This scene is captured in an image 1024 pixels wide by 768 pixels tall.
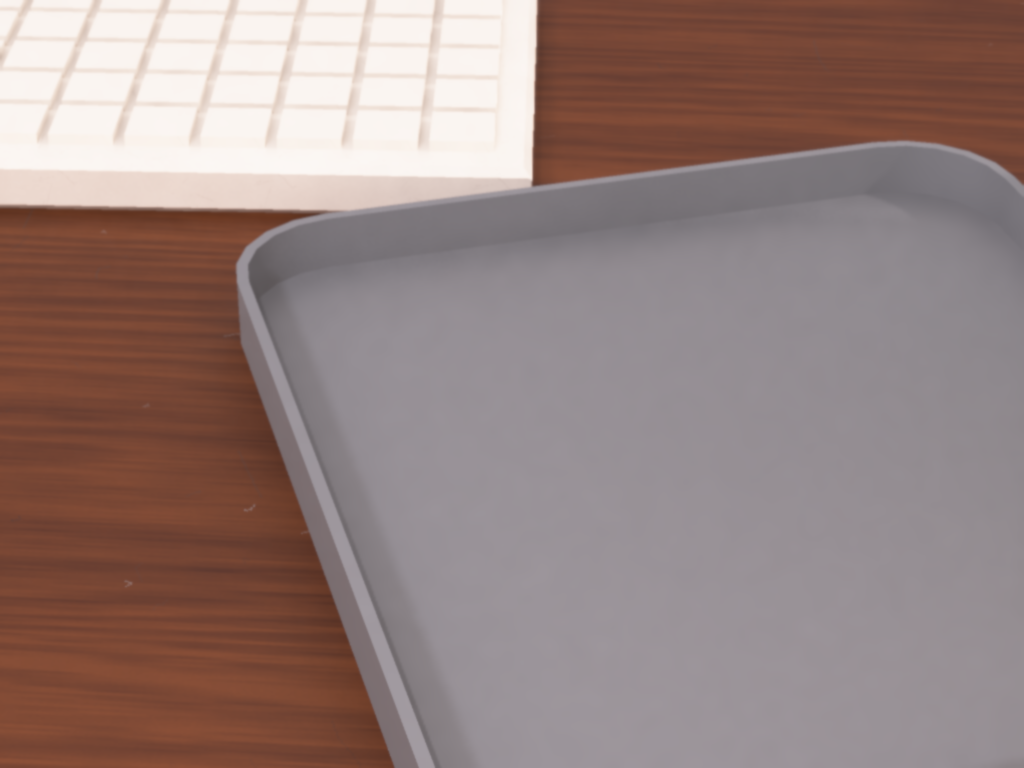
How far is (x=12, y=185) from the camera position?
58.1cm

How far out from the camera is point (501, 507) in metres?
0.477

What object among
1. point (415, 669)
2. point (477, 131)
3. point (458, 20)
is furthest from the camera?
point (458, 20)

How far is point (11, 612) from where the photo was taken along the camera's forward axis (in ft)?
1.482

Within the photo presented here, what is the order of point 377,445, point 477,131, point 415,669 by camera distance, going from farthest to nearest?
point 477,131 → point 377,445 → point 415,669

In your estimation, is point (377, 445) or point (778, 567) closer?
point (778, 567)

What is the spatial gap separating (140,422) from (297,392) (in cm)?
3.4

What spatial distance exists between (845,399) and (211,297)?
0.494ft

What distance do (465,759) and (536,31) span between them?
1.028ft

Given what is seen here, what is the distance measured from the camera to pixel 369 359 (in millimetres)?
523

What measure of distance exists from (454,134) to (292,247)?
0.060 m

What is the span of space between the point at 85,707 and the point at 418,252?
17.1 cm

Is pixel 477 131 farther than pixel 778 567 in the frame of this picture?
Yes

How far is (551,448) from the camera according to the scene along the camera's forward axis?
494 millimetres

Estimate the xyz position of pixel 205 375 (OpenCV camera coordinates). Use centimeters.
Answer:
(-6.8, -0.2, 52.3)

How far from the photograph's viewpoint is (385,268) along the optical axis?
1.827 ft

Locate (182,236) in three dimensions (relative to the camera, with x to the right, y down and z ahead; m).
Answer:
(-0.081, -0.036, 0.575)

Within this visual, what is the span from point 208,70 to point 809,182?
0.526 feet

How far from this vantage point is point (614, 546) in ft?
1.529

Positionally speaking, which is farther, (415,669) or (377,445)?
(377,445)

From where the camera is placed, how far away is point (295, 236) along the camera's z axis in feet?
1.799

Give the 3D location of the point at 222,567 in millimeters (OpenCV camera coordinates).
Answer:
(-57, 36, 464)

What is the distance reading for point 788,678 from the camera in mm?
433
